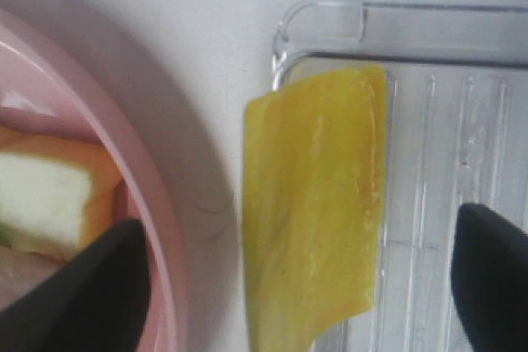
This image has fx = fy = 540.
Question: How far forward along the approach axis does the bread slice near (36, 192) sit relative to the gripper's fingertips?
Answer: 0.049 metres.

Question: how far left-right is the bread slice near (36, 192) relative to the hand
Answer: Left: 0.078 metres.

